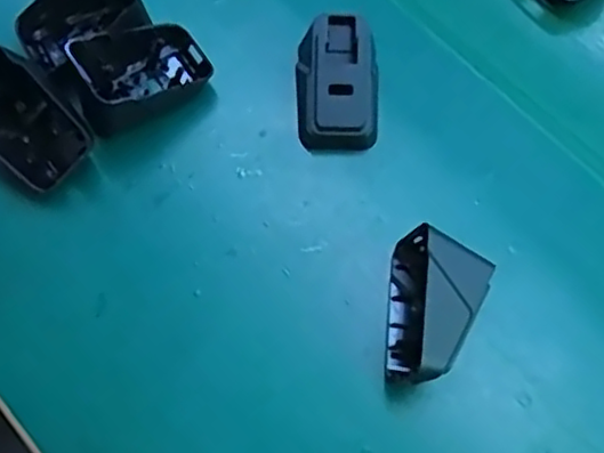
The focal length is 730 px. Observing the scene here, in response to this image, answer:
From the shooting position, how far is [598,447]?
13.17 inches

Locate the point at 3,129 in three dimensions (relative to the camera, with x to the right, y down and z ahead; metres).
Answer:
(-0.152, -0.049, 0.369)

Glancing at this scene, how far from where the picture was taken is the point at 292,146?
1.269 ft

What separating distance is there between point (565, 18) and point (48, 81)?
11.83 inches

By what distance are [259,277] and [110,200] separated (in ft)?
0.290

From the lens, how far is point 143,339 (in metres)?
0.349

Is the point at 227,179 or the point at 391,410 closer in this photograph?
the point at 391,410

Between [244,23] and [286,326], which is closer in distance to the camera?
[286,326]

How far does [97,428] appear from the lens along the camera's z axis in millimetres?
336

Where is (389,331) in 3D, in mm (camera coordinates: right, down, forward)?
(42, 50, 350)

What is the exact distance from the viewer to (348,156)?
0.387m

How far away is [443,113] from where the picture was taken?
40.4 centimetres

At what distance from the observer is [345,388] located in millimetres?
343

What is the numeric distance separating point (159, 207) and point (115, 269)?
0.039 m

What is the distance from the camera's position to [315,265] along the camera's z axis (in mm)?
365

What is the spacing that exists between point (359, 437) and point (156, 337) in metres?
0.106

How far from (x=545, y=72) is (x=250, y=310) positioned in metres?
0.221

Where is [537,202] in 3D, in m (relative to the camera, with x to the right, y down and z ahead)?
(0.122, -0.012, 0.381)

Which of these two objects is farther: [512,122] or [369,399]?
[512,122]

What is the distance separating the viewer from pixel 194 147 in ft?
1.265

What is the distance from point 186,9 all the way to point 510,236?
0.219m
